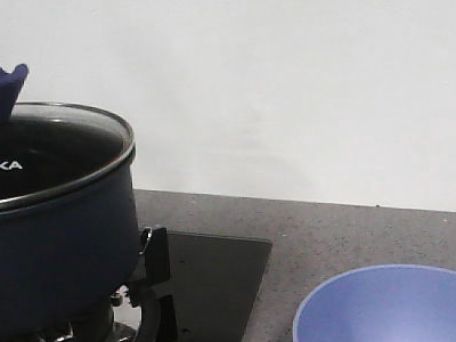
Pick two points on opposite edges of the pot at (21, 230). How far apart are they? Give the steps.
Physical span ≈ 15.0 cm
Edge pixels: (20, 74), (20, 333)
Span in the image = 333 - 74 = 259 px
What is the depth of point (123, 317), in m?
0.429
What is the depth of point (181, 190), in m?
0.648
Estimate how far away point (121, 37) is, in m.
0.567
